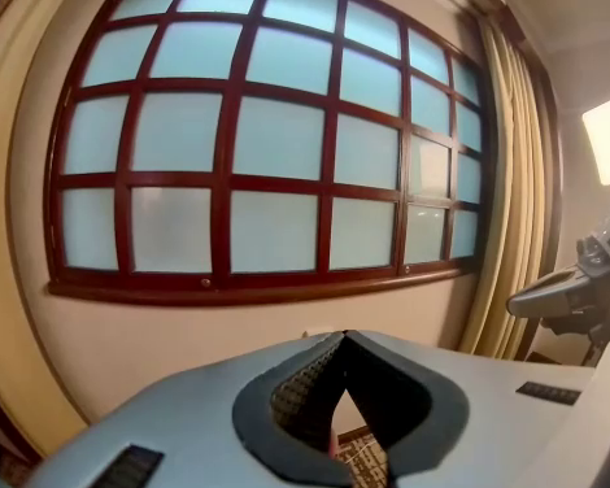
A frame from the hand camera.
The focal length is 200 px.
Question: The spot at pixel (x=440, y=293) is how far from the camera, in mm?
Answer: 724 millimetres.

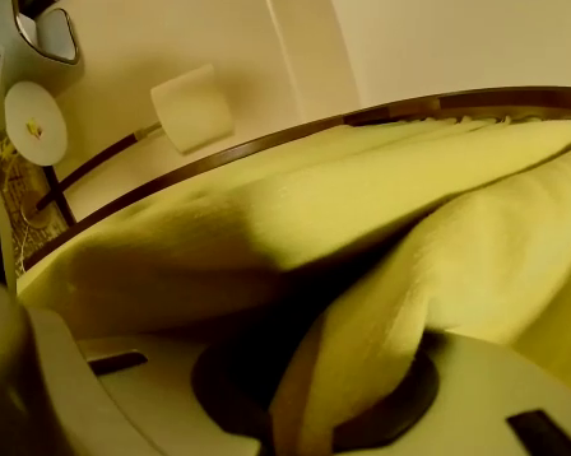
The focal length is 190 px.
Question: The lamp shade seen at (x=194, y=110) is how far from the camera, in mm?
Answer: 904 millimetres.

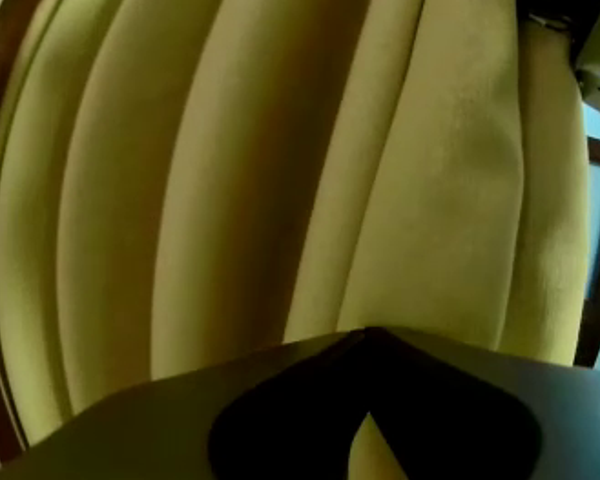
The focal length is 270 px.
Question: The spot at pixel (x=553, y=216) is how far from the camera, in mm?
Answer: 101 millimetres.

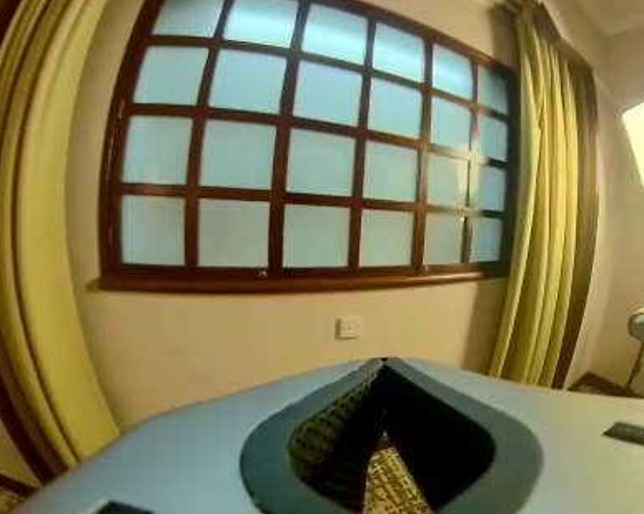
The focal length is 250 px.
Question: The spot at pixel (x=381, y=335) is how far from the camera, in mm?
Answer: 1050 millimetres.

